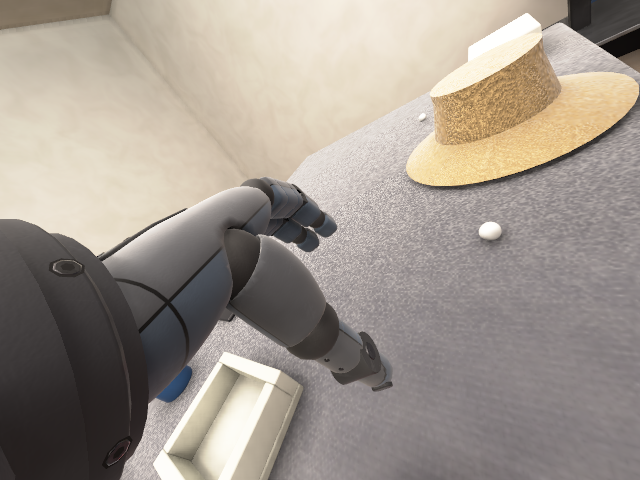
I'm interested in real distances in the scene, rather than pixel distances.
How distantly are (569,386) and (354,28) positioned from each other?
327.3 cm

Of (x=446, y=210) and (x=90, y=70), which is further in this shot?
(x=90, y=70)

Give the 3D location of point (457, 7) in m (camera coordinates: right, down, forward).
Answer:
(1.223, -2.068, 2.085)

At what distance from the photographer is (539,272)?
0.741 feet

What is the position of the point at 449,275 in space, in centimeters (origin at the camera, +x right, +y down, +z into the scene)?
(15.3, 4.2, 27.8)

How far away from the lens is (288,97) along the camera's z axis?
326.0 centimetres

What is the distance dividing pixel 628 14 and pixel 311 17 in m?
2.59

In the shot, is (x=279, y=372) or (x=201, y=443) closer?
(x=279, y=372)

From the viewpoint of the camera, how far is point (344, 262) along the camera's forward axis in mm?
411

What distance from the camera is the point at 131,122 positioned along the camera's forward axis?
3.43 metres

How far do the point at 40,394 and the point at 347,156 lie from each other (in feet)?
2.96

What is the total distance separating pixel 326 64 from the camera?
279.6cm

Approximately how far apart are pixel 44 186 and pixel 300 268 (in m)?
4.16

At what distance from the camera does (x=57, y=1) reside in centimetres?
278.4

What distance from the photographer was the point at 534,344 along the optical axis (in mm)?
190

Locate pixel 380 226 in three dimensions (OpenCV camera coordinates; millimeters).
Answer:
(110, -25, 428)

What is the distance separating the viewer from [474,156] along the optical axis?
1.215 feet

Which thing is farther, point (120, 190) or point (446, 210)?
point (120, 190)

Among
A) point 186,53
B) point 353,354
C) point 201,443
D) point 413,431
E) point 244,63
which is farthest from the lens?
point 186,53

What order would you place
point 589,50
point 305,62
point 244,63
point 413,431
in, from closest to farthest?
point 413,431
point 589,50
point 305,62
point 244,63

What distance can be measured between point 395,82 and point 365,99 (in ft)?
1.26

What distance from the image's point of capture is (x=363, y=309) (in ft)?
1.03

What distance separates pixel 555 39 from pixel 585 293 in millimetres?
750
